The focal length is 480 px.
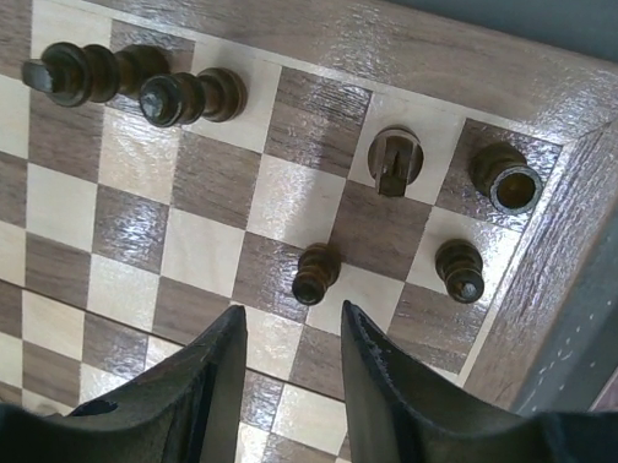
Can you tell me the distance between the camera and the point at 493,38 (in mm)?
144

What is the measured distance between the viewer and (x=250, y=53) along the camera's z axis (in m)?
0.159

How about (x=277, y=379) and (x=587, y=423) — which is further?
(x=277, y=379)

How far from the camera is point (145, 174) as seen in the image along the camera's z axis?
180 millimetres

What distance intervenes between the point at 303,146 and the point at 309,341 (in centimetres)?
7.6

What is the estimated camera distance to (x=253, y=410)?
204 millimetres

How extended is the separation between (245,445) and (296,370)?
0.163ft

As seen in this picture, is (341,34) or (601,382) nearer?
(341,34)

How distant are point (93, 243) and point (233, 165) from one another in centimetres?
7.0

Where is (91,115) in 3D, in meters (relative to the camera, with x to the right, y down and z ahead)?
(-0.080, -0.043, 0.177)

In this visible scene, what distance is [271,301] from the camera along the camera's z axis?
0.186 meters

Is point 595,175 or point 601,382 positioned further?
point 601,382

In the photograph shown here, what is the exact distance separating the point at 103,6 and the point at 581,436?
0.597 feet

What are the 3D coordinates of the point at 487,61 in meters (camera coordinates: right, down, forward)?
(0.054, -0.051, 0.146)

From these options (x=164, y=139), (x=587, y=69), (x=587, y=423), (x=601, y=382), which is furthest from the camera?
(x=601, y=382)

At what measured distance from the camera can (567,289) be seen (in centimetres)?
16.2

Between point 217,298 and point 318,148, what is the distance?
0.072 metres

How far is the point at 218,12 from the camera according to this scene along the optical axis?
157mm

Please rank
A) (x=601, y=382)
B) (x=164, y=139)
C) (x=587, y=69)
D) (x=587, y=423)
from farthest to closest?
(x=601, y=382) → (x=164, y=139) → (x=587, y=69) → (x=587, y=423)

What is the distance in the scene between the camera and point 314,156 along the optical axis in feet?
0.541

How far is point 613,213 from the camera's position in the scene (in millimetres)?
175

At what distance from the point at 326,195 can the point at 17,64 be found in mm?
123

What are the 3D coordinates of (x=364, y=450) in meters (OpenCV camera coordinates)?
(0.011, 0.043, 0.092)
